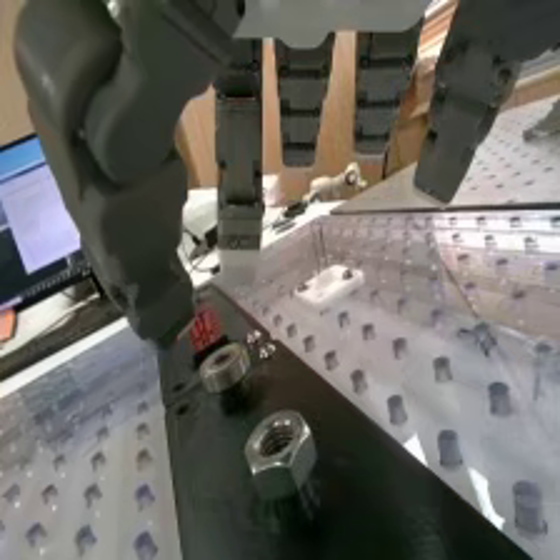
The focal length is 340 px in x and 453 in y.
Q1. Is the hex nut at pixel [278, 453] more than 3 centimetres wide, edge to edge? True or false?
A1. False

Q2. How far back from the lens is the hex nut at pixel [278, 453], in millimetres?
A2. 92 millimetres

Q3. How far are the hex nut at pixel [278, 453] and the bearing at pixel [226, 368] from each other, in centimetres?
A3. 6.2 centimetres

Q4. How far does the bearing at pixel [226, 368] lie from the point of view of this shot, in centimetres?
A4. 15.0 centimetres

